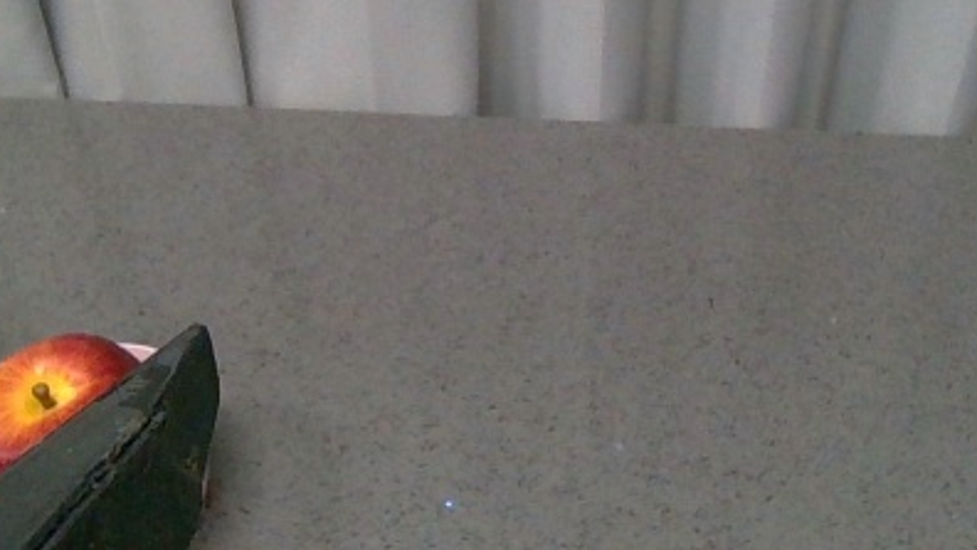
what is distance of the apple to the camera About 36.7 centimeters
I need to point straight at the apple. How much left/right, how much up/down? 18.9 centimeters left and 19.8 centimeters down
